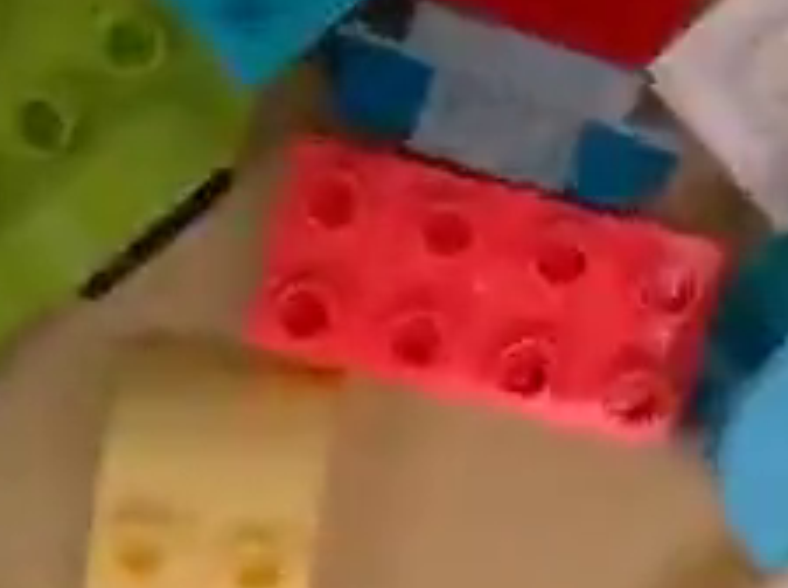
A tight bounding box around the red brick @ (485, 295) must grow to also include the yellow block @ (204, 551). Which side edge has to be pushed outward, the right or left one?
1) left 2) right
1
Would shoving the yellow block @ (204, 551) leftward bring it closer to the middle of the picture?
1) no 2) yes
1
